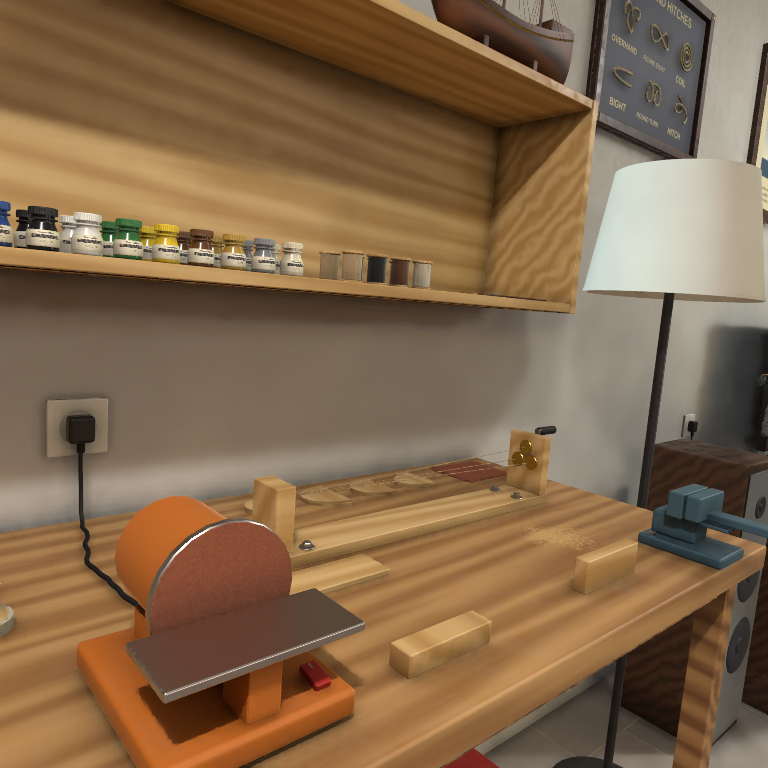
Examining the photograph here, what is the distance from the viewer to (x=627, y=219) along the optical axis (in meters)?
1.330

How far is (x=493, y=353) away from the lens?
1.518 m

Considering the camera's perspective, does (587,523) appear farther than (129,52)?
Yes

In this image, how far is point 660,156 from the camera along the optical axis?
1903mm

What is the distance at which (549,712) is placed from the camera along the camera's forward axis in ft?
6.313

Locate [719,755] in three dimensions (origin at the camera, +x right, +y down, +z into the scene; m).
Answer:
(0.963, 1.067, 1.788)

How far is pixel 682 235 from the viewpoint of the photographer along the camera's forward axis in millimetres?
1255

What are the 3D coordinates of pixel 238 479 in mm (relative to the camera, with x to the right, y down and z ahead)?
(-259, 170, 1107)

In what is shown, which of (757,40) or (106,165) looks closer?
(106,165)

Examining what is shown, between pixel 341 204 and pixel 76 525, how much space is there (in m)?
0.697

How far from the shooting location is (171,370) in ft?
3.274

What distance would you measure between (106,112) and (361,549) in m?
0.712

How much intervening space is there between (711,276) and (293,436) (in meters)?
0.884

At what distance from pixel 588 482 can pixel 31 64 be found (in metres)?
1.699

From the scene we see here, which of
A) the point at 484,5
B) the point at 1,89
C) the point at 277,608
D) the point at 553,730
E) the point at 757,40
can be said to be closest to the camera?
the point at 277,608

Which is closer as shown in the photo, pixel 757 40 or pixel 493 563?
pixel 493 563

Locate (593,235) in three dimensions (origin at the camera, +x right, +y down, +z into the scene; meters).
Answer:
(0.581, -0.412, 1.727)

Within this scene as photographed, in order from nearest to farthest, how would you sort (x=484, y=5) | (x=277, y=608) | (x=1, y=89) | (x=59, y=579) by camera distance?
1. (x=277, y=608)
2. (x=59, y=579)
3. (x=1, y=89)
4. (x=484, y=5)

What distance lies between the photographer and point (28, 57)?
80.3 cm

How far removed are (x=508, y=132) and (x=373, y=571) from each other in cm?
102.8

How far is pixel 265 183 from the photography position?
3.431 feet

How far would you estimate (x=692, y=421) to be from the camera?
7.483 feet

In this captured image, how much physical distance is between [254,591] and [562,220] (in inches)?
40.46
